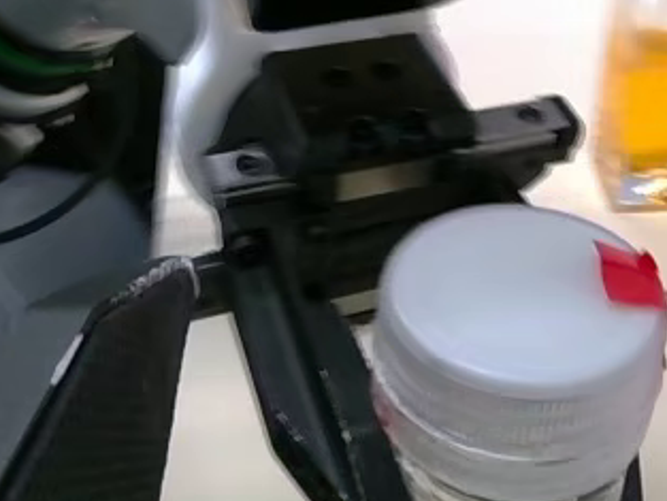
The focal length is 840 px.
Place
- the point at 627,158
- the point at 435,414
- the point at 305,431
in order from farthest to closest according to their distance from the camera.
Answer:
the point at 627,158 > the point at 305,431 > the point at 435,414

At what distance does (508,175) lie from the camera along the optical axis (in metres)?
0.170

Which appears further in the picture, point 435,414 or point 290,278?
point 290,278

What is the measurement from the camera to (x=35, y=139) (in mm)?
334

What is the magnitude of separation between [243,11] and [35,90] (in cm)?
18.3

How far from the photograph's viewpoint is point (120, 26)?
0.257 meters

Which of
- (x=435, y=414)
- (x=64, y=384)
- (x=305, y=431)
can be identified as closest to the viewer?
(x=64, y=384)

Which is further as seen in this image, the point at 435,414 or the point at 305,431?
the point at 305,431

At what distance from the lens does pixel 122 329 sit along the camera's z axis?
0.082 m

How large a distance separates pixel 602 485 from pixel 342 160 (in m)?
0.068

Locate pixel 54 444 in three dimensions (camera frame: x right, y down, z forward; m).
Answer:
(-0.022, 0.015, 0.067)

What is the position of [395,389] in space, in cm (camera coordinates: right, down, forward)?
(0.8, 1.7, 10.5)

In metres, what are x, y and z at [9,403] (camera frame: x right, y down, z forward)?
(-0.025, 0.012, 0.068)

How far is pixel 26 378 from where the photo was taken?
0.232ft

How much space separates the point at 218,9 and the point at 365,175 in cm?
4.2

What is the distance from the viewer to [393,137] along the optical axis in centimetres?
14.9

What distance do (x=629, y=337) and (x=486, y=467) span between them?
23mm

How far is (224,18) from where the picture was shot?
6.09 inches

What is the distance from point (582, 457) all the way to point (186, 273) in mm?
53

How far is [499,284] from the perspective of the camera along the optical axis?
0.346ft

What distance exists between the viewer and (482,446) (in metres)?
0.099

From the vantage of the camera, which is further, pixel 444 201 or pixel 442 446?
pixel 444 201

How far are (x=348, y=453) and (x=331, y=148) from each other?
5.2 centimetres
